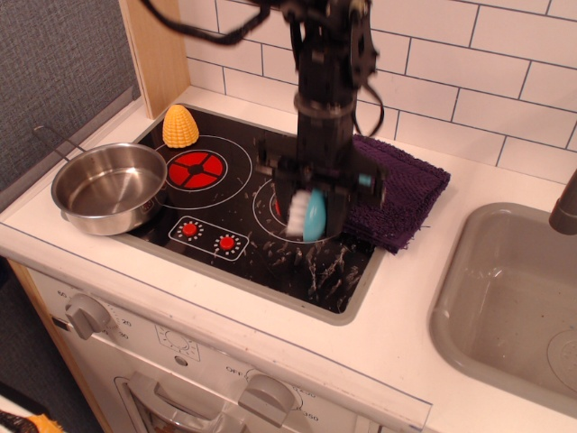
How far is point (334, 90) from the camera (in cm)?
34.4
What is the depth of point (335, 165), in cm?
38.5
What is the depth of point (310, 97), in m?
0.357
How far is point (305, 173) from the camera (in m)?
0.407
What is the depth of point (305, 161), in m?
0.389
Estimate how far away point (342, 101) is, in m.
0.358
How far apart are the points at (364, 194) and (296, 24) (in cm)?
12.8
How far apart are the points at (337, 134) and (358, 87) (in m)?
0.036
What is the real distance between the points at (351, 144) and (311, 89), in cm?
6.7
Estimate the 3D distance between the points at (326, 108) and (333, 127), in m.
0.014
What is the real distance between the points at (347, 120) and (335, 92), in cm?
4.3
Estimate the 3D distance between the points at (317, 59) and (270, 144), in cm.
8.5
